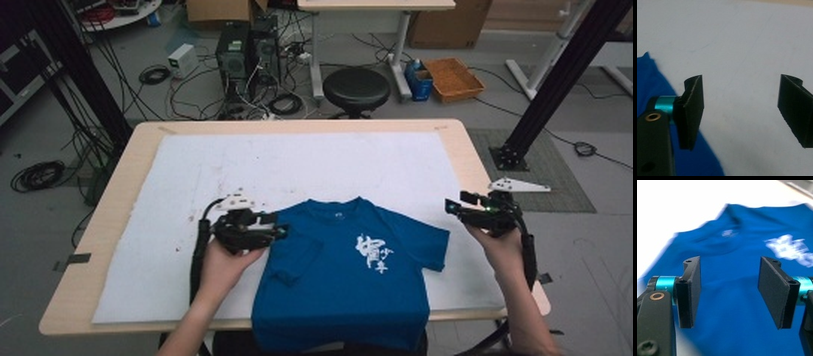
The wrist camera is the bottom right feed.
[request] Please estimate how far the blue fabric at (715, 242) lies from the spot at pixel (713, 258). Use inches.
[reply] 1.1
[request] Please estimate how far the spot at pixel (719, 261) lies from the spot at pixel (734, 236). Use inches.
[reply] 2.4
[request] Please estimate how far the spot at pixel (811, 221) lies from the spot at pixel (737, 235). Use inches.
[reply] 7.9
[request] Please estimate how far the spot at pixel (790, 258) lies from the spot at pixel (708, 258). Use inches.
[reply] 5.3
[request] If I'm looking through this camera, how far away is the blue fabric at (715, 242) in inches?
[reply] 8.9
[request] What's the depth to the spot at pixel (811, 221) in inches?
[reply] 13.8
